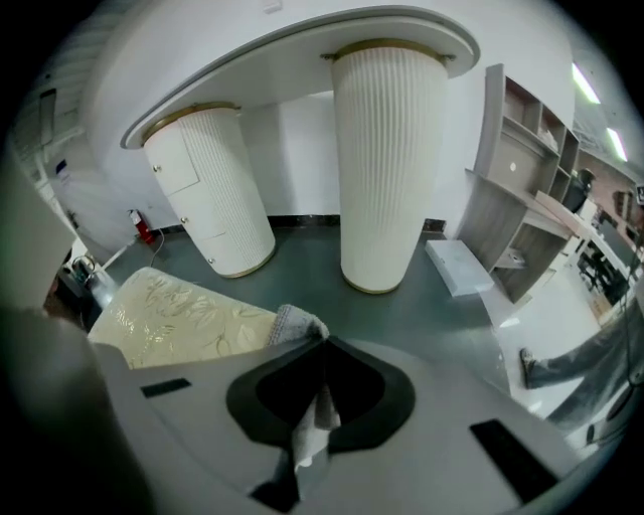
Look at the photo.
Relative to the camera, the surface at (184, 242) sits at a depth of 42.8 inches.
Relative to the camera, the surface at (206, 146) sits at a depth of 14.0 inches.
Relative to the camera, the surface at (463, 214) sits at a depth of 29.6 inches.
Relative to the camera, the surface at (357, 323) sits at a depth of 20.5 inches.
Relative to the camera, the surface at (389, 243) sits at a depth of 17.1 inches.
Relative to the camera, the surface at (358, 315) sits at a depth of 21.4 inches.
